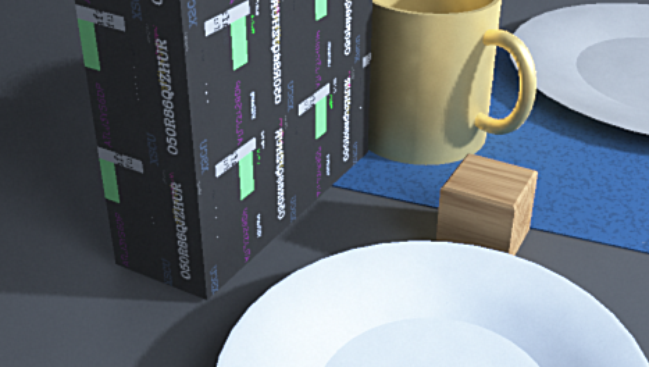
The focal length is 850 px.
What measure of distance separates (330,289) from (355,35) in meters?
0.155

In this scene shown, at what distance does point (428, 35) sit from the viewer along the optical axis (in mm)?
493

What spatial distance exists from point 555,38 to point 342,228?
1.022ft

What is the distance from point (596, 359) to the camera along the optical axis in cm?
37.7

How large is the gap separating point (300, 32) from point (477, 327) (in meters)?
0.173

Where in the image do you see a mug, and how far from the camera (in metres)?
(438, 64), 0.503 metres

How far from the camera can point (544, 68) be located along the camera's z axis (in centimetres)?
63.7

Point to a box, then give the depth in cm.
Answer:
[224,42], 38.2 cm

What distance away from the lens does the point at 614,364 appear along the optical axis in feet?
1.215

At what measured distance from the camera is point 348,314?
1.353 ft

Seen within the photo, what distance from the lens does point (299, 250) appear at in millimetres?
469

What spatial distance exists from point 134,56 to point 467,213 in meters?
0.185

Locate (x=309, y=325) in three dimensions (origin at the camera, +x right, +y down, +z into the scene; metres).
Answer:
(-0.007, 0.066, 0.403)

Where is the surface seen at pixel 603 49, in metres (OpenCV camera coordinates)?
(0.234, -0.113, 0.689)

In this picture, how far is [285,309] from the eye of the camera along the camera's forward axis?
40.5cm

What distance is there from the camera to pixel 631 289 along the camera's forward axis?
43.7 cm
